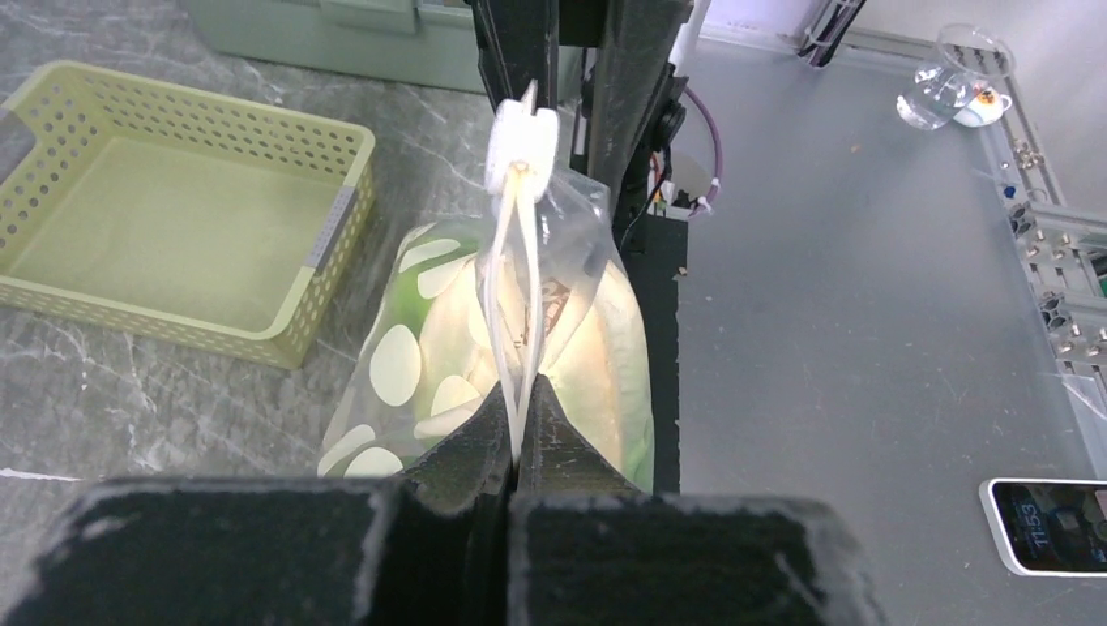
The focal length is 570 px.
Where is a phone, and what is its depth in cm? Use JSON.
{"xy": [1051, 522], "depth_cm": 46.6}
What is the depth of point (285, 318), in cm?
39.4
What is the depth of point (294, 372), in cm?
46.5
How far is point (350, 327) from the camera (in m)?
0.489
